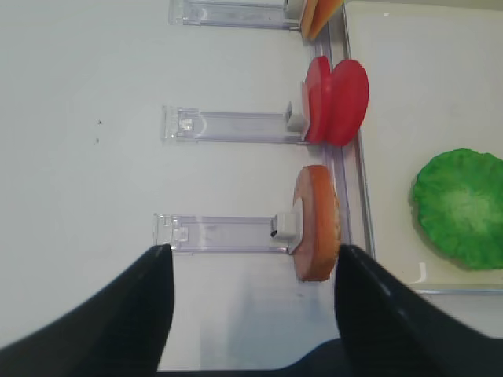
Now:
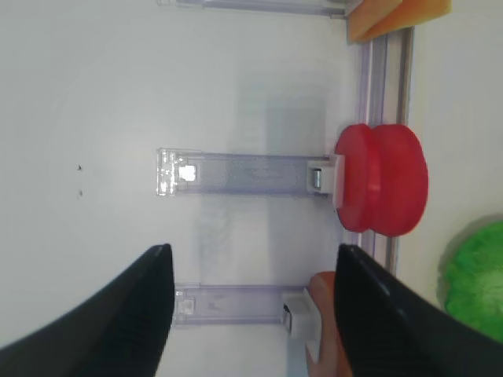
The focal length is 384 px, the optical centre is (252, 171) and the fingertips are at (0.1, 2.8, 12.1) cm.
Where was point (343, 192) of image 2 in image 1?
[309, 111]
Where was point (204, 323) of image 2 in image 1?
[198, 252]
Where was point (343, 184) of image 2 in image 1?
[308, 104]
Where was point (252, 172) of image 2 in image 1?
[238, 126]
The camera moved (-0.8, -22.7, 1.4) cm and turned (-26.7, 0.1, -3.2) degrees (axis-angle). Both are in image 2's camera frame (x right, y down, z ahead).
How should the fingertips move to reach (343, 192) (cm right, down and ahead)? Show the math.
Same point in image 1: (309, 111)
Lens distortion: small
Corrected for the turn = (309, 111) rotated by (26.7, -0.1, 3.2) degrees = (330, -99)
Disparity in y = -99 - 192 = -291 px
Pixels from centre = -99 - 171 = -270 px
Depth = (focal length · move down - pixels from centre · move ahead) / disparity = (384 · (-22.7) - (-270) · 1.4) / (-291) = (-8716.8 - (-378)) / (-291) = -8338.8 / (-291) = 28.7 cm
Right of the camera = (x - centre x) · depth / focal length = (343 - 252) · 28.7 / 384 = 6.8 cm
Down from the camera = (y - centre y) · depth / focal length = (192 - 171) · 28.7 / 384 = 1.6 cm
Offset = (right, down, depth) - fingertips = (6.8, 1.6, 28.7) - (0.1, 2.8, 12.1) = (6.7, -1.2, 16.6) cm
Would the fingertips close on that exact spot? no
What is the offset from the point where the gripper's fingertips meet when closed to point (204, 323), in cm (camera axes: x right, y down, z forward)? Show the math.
Same point in image 1: (198, 252)
Lens distortion: small
Corrected for the turn = (198, 252) rotated by (26.7, -0.1, 3.2) degrees = (197, 66)
Disparity in y = 66 - 323 = -257 px
Pixels from centre = 66 - 171 = -105 px
Depth = (focal length · move down - pixels from centre · move ahead) / disparity = (384 · (-22.7) - (-105) · 1.4) / (-257) = (-8716.8 - (-147)) / (-257) = -8569.8 / (-257) = 33.3 cm
Right of the camera = (x - centre x) · depth / focal length = (204 - 252) · 33.3 / 384 = -4.2 cm
Down from the camera = (y - centre y) · depth / focal length = (323 - 171) · 33.3 / 384 = 13.2 cm
Offset = (right, down, depth) - fingertips = (-4.2, 13.2, 33.3) - (0.1, 2.8, 12.1) = (-4.3, 10.4, 21.2) cm
Would the fingertips close on that exact spot? no
